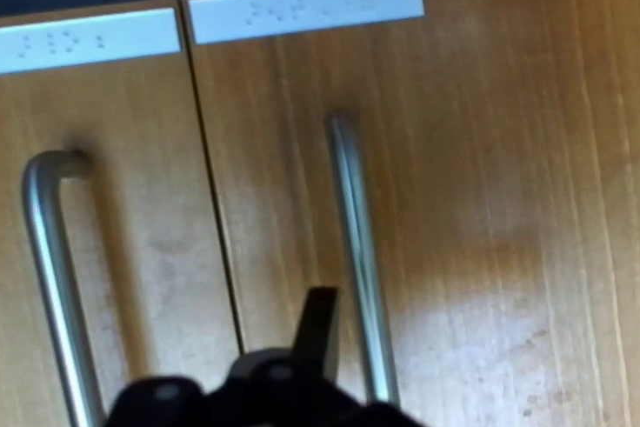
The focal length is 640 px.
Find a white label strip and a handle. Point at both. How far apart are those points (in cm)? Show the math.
White label strip: pixel (300, 9), depth ≈ 21.1 cm
Handle: pixel (56, 165), depth ≈ 19.5 cm
Gap across the image ≈ 9.0 cm
Depth gap = 21.1 − 19.5 = 1.6 cm
Distance = √(gap across the image² + depth gap²) = √(9.0² + 1.6²) = 9.1 cm
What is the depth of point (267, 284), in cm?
21.7
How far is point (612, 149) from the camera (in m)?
0.22
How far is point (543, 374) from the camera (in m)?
0.23
